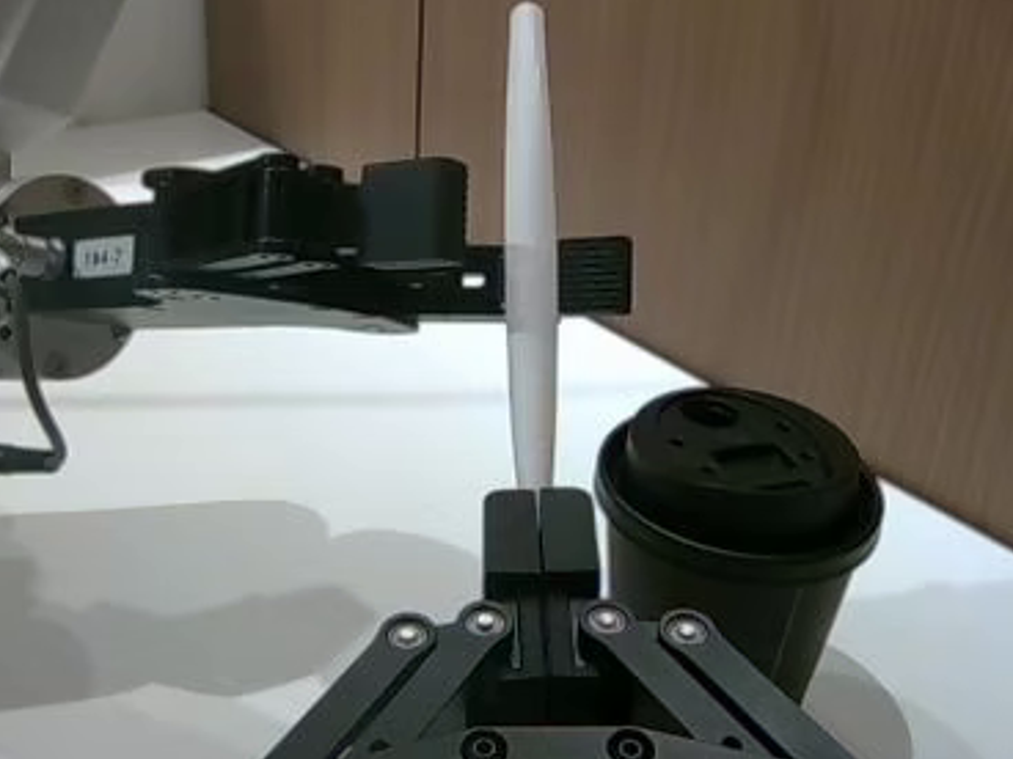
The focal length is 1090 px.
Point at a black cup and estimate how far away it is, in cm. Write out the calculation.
Pixel: (741, 501)
Edge pixels: (602, 460), (848, 577)
Apparent size = √((848 - 602)² + (577 - 460)²) = 272 px
True size ≈ 8.3 cm
Distance from the camera = focal length · true size / apparent size = 1090 · 8.3 / 272 = 33.3 cm
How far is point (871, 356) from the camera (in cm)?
51.6
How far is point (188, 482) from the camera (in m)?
0.495
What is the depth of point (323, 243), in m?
0.199
